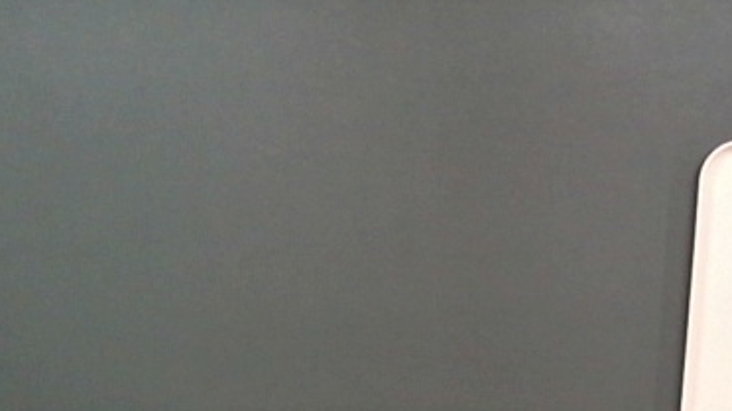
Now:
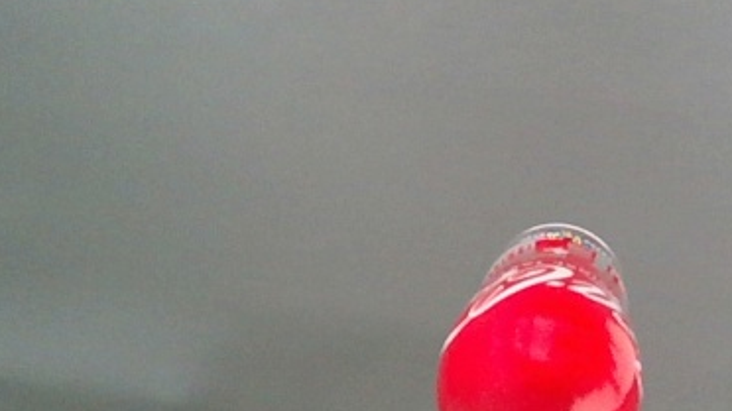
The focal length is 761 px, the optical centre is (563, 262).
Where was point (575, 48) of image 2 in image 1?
[378, 272]
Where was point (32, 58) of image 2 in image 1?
out of view
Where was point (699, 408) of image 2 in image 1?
out of view
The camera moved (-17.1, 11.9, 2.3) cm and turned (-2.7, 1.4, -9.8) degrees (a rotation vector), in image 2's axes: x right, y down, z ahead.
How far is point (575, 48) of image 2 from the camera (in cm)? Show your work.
In image 1: (378, 272)
Lens distortion: small
Without the rotation = (378, 272) rotated by (2.7, -1.4, 9.8) degrees = (362, 203)
Disparity in x = 362 - 575 = -213 px
Pixels from centre = 362 - 563 = -201 px
Depth = (focal length * move right - pixels from centre * move ahead) / disparity = (761 * (-17.1) - (-201) * 2.3) / (-213) = (-13013.1 - (-462.3)) / (-213) = -12550.8 / (-213) = 58.9 cm
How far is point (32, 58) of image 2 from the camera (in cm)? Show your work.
In image 1: out of view, so can't triangulate
Estimated depth ~ 59.3 cm
